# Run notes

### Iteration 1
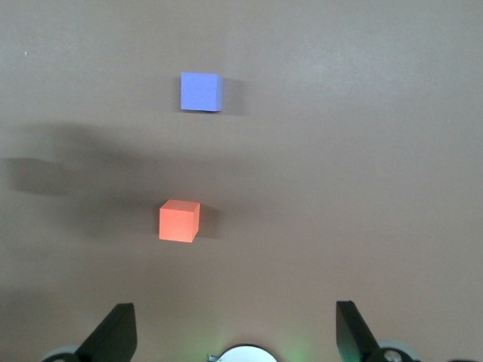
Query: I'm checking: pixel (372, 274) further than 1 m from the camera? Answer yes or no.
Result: no

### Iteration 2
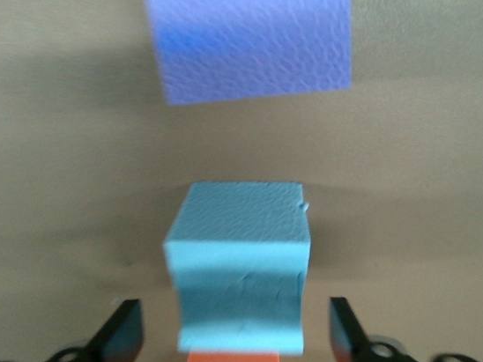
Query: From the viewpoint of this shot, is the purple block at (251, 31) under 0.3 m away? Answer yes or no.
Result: yes
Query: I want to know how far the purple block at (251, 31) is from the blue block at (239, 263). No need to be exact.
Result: 0.10 m
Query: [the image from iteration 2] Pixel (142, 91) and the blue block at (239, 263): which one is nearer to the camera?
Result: the blue block at (239, 263)
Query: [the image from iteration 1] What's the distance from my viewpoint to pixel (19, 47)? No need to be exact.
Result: 0.65 m
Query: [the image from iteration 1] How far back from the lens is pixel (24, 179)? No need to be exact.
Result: 0.71 m
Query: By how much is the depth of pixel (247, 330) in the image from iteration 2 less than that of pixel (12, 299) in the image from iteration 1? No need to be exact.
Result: 0.63 m
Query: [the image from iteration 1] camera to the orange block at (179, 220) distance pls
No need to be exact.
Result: 0.63 m
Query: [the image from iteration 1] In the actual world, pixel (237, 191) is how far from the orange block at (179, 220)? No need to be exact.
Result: 0.12 m
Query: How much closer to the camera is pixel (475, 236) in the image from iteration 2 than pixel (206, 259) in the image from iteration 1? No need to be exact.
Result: 0.52 m
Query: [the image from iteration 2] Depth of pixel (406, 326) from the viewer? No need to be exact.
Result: 0.23 m
